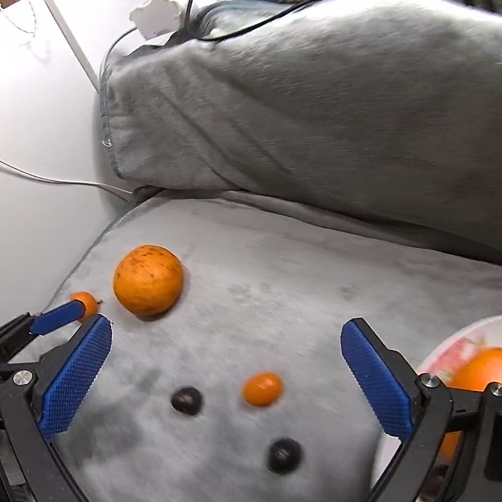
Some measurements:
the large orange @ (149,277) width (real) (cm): 7.0
